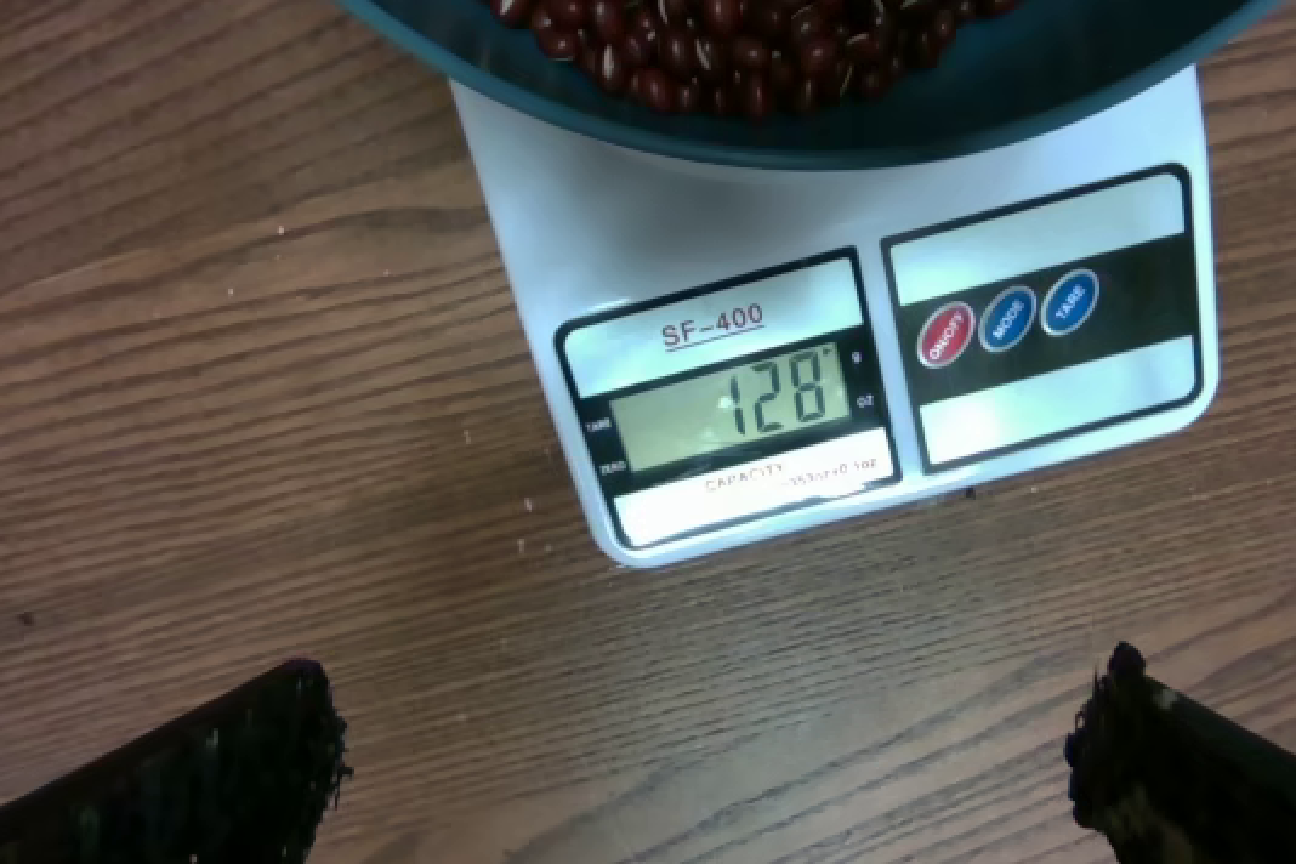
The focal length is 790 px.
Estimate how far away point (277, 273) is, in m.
0.188
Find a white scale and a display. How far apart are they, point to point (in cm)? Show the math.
White scale: at (838, 343), depth ~ 17.6 cm
Display: at (768, 399), depth ~ 18.0 cm
Difference in the image plane ~ 2.0 cm
Depth difference = 18.0 - 17.6 = 0.4 cm
Straight-line distance = sqrt(difference in the image plane**2 + depth difference**2) = sqrt(2.0**2 + 0.4**2) = 2.0 cm
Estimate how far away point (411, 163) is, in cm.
18.5
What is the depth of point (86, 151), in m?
0.181
